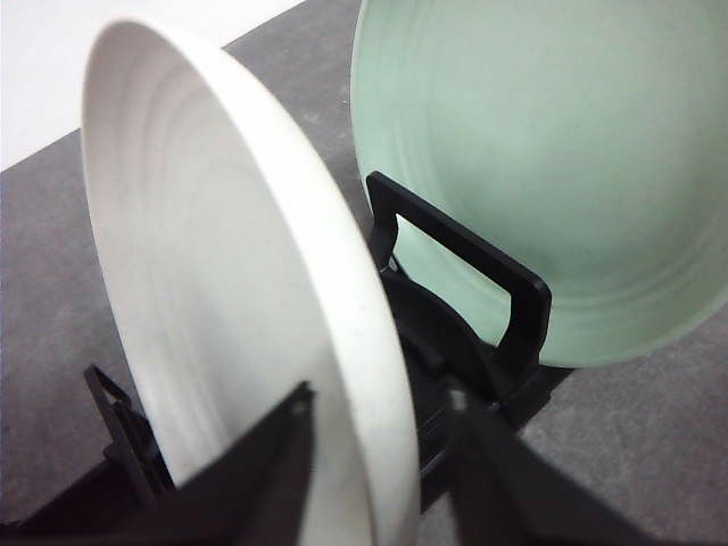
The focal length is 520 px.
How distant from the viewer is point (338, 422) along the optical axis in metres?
0.137

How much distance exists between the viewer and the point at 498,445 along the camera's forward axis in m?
0.094

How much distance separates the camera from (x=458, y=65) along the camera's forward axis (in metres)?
0.247

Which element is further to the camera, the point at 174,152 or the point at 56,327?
the point at 56,327

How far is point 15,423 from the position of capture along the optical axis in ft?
0.981

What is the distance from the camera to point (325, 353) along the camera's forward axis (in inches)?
5.54

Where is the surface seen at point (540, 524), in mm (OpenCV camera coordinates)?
(22, 35, 72)

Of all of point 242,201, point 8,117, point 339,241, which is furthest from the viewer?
point 8,117

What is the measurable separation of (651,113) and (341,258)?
0.482 feet

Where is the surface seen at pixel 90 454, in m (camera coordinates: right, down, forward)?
(-0.153, 0.097, 0.276)

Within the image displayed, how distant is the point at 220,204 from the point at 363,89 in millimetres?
138

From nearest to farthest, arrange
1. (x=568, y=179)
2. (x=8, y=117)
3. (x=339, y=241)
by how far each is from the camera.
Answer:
(x=339, y=241)
(x=568, y=179)
(x=8, y=117)

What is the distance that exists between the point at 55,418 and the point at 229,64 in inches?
10.89

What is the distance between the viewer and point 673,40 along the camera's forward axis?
17.0cm

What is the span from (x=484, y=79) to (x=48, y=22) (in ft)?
1.317

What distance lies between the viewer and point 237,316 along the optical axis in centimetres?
18.5

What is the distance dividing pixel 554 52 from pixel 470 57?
4.5cm

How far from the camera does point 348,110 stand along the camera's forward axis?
425 millimetres

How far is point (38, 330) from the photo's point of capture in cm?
34.2

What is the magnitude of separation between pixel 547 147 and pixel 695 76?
0.209 feet

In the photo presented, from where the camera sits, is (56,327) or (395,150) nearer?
(395,150)

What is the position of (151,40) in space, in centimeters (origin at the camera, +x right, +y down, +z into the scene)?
(-6.1, -6.2, 13.9)

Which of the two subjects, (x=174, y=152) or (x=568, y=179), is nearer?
(x=174, y=152)
